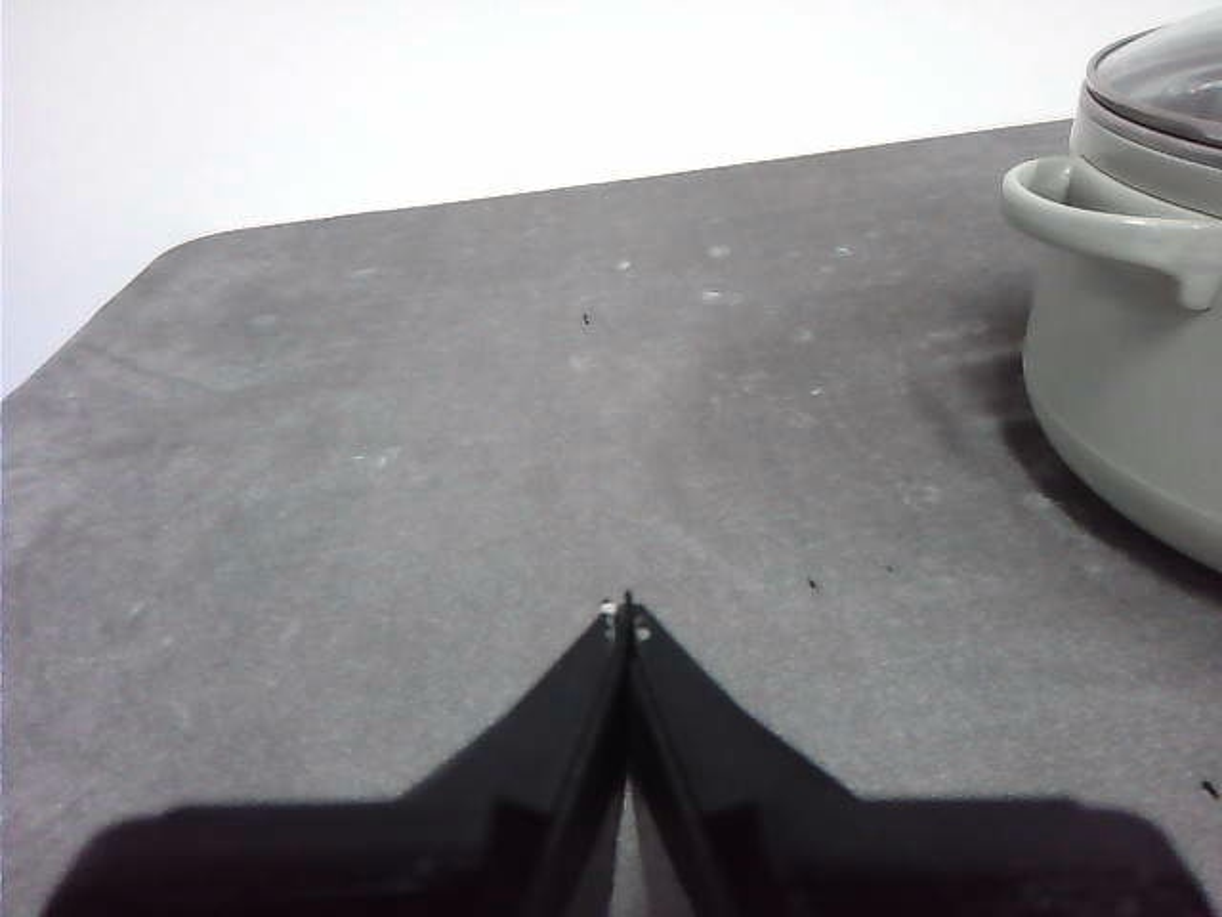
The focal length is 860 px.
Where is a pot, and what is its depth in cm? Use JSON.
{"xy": [1121, 348], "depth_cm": 27.3}
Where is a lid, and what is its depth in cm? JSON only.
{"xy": [1156, 77], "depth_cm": 31.0}
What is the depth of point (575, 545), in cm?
34.7
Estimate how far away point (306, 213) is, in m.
0.76
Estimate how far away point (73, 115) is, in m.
0.70
